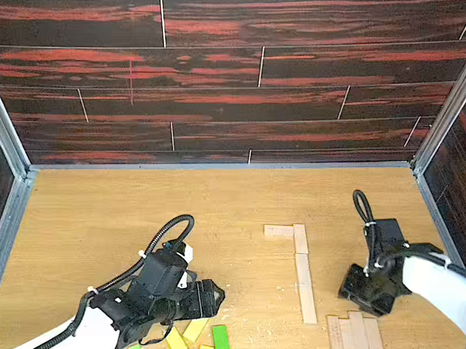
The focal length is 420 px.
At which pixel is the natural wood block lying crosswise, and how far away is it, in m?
(280, 231), 1.067 m
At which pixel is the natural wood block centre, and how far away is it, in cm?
(305, 279), 98.1 cm
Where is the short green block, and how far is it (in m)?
(221, 332), 0.900 m
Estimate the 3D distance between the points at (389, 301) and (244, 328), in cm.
30.2
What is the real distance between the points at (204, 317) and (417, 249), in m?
0.367
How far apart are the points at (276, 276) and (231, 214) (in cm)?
21.2
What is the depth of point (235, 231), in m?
1.076
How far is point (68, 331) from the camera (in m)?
0.520
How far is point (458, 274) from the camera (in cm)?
58.0
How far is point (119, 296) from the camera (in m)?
0.625
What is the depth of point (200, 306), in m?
0.719
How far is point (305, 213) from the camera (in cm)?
111.1
